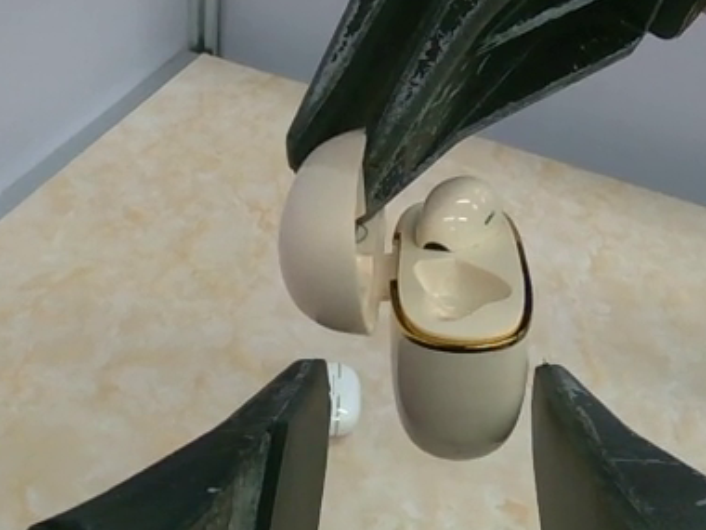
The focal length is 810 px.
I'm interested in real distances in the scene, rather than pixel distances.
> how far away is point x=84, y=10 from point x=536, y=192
43.8cm
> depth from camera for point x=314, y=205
12.3cm
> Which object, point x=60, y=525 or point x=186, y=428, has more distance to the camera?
Point x=186, y=428
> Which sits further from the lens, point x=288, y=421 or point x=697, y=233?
Point x=697, y=233
